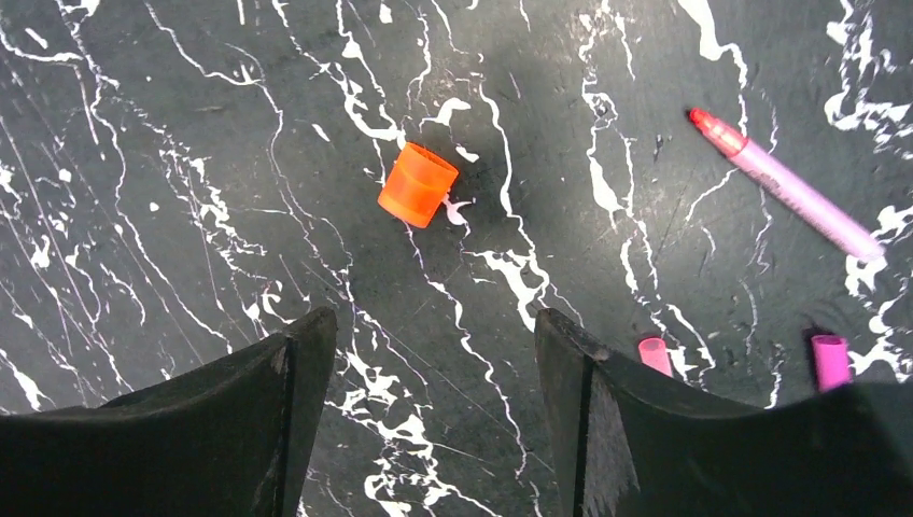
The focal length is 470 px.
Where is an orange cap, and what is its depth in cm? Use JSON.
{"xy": [418, 185], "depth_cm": 20.7}
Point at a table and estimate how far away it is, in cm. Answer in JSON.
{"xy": [162, 162], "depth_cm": 23.2}
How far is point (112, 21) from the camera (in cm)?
21.1
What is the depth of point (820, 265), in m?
0.214
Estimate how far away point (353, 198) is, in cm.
22.8
